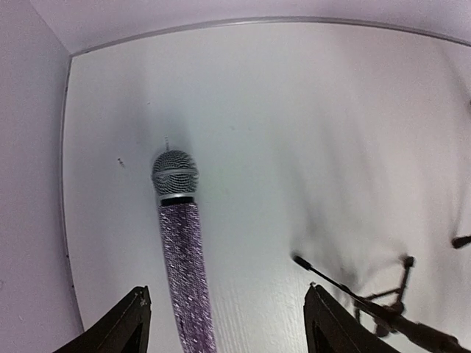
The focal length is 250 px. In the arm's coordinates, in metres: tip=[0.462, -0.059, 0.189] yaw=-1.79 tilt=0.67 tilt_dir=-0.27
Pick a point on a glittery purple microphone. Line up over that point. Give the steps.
Glittery purple microphone: at (174, 170)
Spot straight below the gripper: (221, 256)
Error right in the picture ≈ -0.048 m
Error up in the picture ≈ 0.086 m
Picture right, in the arm's axes = (cos(yaw), sin(yaw)) = (cos(-1.79), sin(-1.79)) = (-0.217, -0.976)
Picture up, in the arm's axes = (-sin(yaw), cos(yaw)) = (0.976, -0.217)
Move = error right × picture right + error up × picture up = -0.048 × (-0.217, -0.976) + 0.086 × (0.976, -0.217) = (0.094, 0.028) m
New position = tip + move = (0.462, -0.059) + (0.094, 0.028) = (0.556, -0.031) m
Length of the move = √(0.094² + 0.028²) = 0.098 m
Already lined up (within 0.02 m)? 0.098 ≥ 0.02, so no
